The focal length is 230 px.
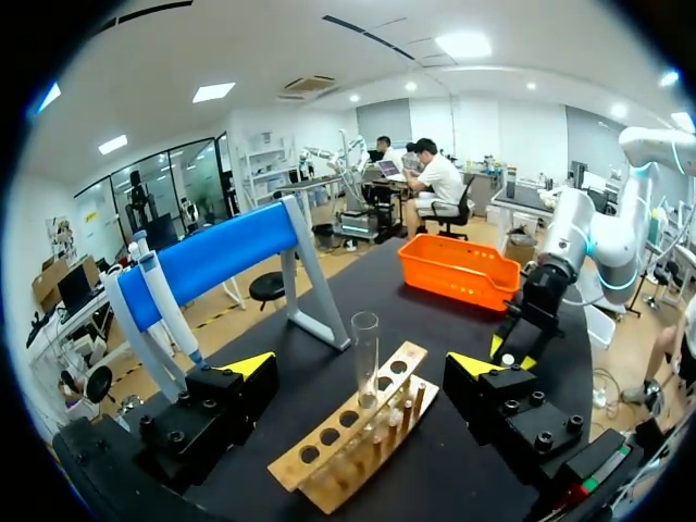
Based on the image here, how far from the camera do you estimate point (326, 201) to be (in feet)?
16.748

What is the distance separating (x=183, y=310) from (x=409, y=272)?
241.8 cm

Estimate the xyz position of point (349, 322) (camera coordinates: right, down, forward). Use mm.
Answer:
(-19, 106, 474)

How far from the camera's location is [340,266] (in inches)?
92.23

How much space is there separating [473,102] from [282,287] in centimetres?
501.0

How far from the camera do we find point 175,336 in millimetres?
184

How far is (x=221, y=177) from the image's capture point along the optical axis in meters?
4.614

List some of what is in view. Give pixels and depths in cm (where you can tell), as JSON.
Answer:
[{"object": "pipette", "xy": [164, 297], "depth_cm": 17.6}, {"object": "wooden rack", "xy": [359, 440], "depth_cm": 24.1}, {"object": "clear test tube", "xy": [367, 346]}]

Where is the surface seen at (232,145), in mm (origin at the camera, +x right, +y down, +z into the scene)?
(-2569, -2568, 3657)

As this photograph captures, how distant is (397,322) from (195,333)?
1910mm

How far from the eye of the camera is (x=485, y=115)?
133.66 inches

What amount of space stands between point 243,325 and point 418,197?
211.8cm

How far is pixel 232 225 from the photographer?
0.863 ft

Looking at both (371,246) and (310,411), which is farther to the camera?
(371,246)

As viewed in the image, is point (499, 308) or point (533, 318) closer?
point (533, 318)

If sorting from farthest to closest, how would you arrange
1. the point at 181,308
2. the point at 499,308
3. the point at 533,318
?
the point at 181,308, the point at 499,308, the point at 533,318

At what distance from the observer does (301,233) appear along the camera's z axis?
33.6 centimetres

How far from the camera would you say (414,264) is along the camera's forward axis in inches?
20.56
